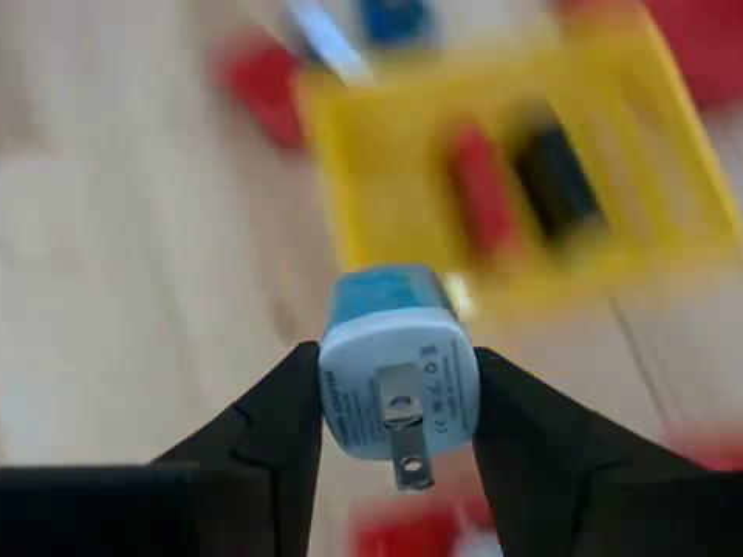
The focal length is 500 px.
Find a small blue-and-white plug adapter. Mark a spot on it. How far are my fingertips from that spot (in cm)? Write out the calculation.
Where the fingertips would meet: pixel (398, 368), depth ≈ 10.9 cm
Small blue-and-white plug adapter: pixel (397, 359), depth ≈ 8.9 cm
Forward = object depth − fingertip depth = 8.9 − 10.9 = -2.0 cm
Right of the fingertips ≈ -0.2 cm
Down from the fingertips ≈ -0.5 cm
Total distance = √(forward² + right² + down²) = √((-2.0)² + (-0.2)² + (-0.5)²) = 2.1 cm
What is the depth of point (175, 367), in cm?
23.8
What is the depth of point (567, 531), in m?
0.064
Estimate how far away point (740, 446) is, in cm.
22.8
